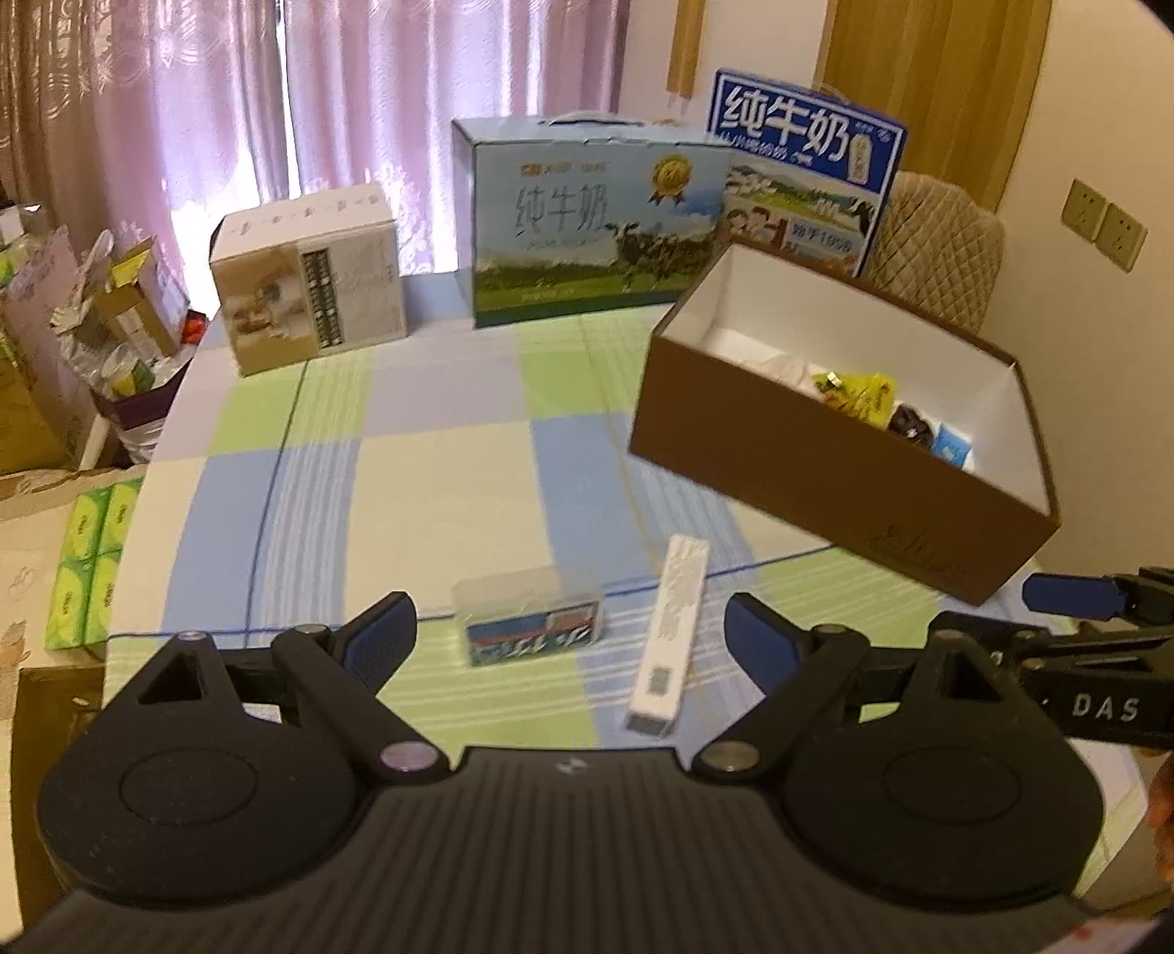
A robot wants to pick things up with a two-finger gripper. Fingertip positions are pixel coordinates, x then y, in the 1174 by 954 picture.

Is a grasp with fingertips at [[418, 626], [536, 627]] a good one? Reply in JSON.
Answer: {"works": false, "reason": "finger_hits_object"}

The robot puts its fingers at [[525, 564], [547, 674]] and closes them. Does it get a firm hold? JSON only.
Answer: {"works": true}

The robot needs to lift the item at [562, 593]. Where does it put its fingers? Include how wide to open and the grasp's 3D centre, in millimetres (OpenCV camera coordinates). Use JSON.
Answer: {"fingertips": [[501, 571], [557, 664]], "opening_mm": 72, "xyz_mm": [-27, 89, 322]}

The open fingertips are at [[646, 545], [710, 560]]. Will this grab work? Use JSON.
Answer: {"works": false, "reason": "off_balance"}

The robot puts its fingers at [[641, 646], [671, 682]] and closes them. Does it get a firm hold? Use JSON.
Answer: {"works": false, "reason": "too_narrow"}

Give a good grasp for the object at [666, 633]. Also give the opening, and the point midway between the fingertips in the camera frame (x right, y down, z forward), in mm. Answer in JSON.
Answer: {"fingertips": [[626, 631], [697, 649]], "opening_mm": 48, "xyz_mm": [57, 110, 333]}

